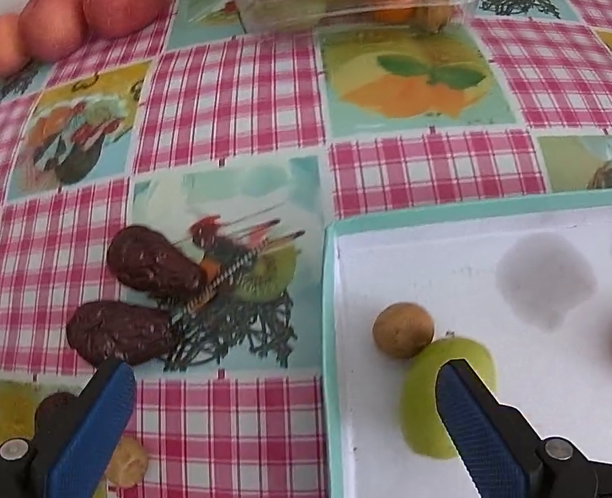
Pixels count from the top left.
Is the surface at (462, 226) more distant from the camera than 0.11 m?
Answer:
yes
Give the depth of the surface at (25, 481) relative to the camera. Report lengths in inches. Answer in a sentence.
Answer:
From where the picture was taken, the surface at (25, 481) is about 2.2 in away.
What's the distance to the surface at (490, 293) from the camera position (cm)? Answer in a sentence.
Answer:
Along the camera's viewing axis, the surface at (490, 293) is 18.6 cm out.
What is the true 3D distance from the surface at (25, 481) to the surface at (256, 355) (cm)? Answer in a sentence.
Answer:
The estimated distance from the surface at (256, 355) to the surface at (25, 481) is 13.9 cm.
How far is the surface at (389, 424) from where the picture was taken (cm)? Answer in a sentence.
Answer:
From the lens, the surface at (389, 424) is about 17.0 cm away.
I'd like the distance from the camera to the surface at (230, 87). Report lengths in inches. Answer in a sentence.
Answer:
Measured from the camera, the surface at (230, 87) is 10.0 in away.
